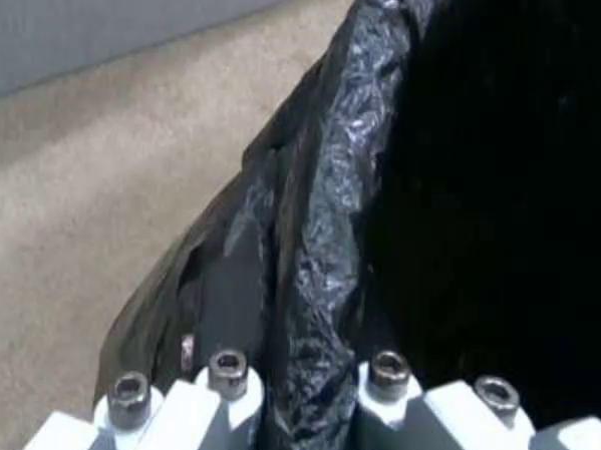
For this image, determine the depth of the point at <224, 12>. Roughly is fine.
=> 0.62 meters
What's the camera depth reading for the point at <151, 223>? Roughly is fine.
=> 0.49 meters
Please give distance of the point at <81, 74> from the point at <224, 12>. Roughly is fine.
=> 0.19 meters
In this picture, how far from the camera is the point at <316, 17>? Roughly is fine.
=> 0.74 meters
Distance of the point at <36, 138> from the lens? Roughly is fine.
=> 0.48 meters
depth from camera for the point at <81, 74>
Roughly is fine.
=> 0.53 meters
